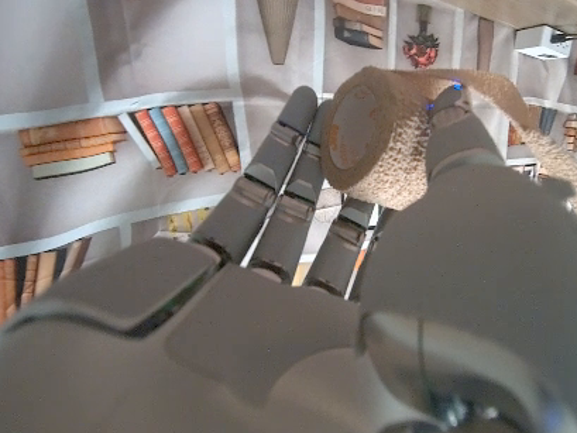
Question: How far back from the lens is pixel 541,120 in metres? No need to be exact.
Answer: It's 0.82 metres away.

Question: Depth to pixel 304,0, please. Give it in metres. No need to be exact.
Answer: The depth is 0.53 metres.

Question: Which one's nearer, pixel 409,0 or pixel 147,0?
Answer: That would be pixel 147,0.

